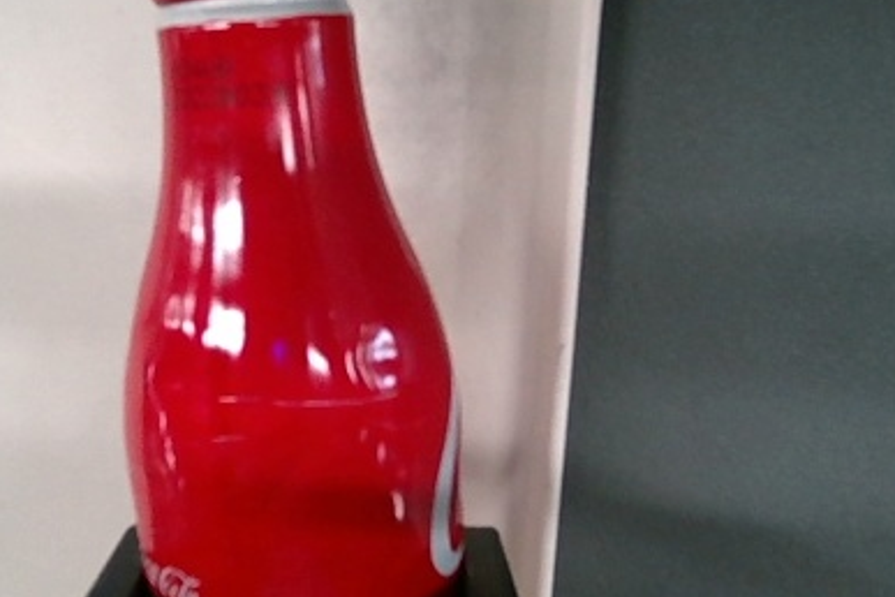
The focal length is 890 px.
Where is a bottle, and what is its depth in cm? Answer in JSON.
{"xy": [292, 426], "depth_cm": 10.8}
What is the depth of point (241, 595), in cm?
11.3
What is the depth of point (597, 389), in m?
0.20
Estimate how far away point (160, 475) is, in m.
0.11
